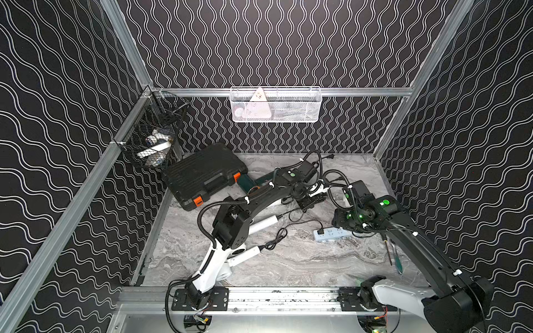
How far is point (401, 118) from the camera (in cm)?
104.0
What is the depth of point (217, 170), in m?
1.06
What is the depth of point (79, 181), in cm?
60.2
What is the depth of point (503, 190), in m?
0.57
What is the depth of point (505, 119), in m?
0.57
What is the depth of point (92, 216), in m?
0.64
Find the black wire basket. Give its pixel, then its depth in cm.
(148, 140), 85.2 cm
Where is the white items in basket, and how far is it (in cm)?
(160, 144), 77.9 cm
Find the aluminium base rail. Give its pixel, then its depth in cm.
(132, 300), 76.1 cm
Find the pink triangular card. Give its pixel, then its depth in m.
(258, 105), 0.933 m
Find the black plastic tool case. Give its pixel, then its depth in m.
(193, 179), 1.029 m
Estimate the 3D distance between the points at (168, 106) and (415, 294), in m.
1.18
